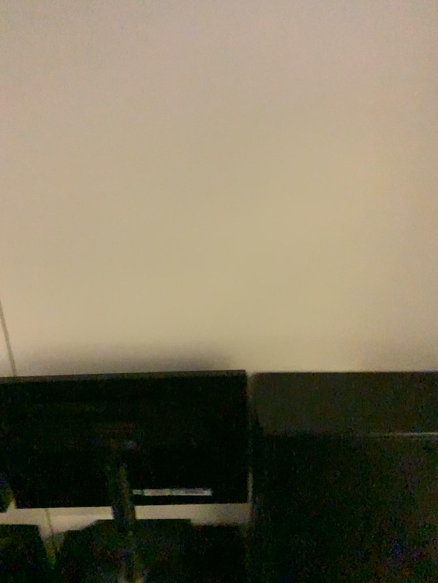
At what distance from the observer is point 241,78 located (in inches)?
36.1

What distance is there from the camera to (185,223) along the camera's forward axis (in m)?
1.03

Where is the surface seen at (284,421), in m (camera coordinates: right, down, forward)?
(0.15, 0.29, 1.15)

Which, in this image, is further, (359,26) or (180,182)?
(180,182)

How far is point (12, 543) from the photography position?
133 centimetres

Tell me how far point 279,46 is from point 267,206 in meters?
0.28

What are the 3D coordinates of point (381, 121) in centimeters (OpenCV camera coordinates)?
(30, -31, 94)

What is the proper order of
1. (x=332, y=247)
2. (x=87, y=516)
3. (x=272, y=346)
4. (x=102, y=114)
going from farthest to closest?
(x=87, y=516) → (x=272, y=346) → (x=332, y=247) → (x=102, y=114)

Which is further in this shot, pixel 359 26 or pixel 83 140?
pixel 83 140

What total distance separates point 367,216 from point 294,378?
391 millimetres

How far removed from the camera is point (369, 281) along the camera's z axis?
107 centimetres

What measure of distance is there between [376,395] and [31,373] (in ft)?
2.56

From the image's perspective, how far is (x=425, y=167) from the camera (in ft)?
3.21

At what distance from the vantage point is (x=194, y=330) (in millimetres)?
1133

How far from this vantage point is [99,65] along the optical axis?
917mm

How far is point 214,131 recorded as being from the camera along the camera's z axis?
96 centimetres

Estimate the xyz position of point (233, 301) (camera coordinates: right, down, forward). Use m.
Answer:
(0.03, 0.02, 1.10)

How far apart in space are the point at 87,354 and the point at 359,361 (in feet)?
2.00

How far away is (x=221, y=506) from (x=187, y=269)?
618 mm

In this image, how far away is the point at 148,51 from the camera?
904 mm

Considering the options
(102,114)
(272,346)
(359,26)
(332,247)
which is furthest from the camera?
(272,346)

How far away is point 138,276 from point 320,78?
1.70 ft

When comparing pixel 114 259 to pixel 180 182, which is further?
pixel 114 259
